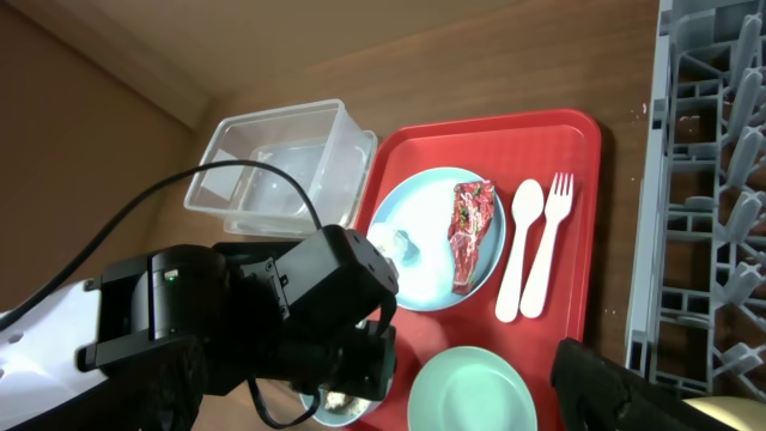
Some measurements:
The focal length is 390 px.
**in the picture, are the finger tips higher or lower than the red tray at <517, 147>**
lower

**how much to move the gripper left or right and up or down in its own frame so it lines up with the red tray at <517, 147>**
16.7 cm to the right, 5.2 cm down

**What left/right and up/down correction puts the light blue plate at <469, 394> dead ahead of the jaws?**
9.0 cm to the right, 25.5 cm down

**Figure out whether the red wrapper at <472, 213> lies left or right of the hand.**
right

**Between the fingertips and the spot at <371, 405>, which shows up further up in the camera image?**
the fingertips

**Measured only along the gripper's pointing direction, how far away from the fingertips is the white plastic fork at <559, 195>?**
about 31.6 cm

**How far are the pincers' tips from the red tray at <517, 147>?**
about 43.4 cm

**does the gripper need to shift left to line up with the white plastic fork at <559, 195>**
no

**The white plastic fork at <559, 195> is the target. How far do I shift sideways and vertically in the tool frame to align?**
19.2 cm to the right, 8.3 cm down

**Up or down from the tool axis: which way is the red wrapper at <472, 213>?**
down

